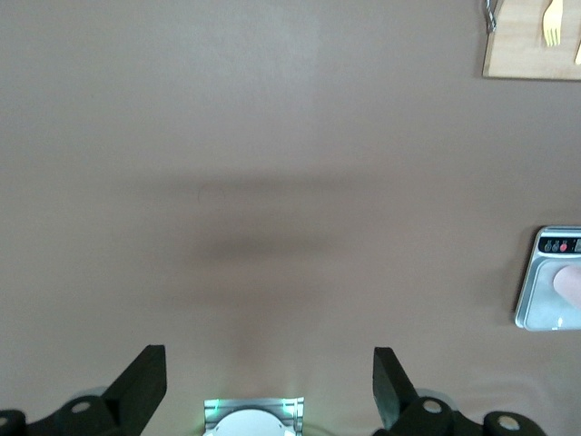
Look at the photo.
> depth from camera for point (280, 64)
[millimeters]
498
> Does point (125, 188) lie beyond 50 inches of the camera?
No.
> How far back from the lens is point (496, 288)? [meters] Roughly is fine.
0.65
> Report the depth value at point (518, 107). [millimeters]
545
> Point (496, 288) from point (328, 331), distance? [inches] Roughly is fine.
13
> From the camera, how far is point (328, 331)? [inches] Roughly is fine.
26
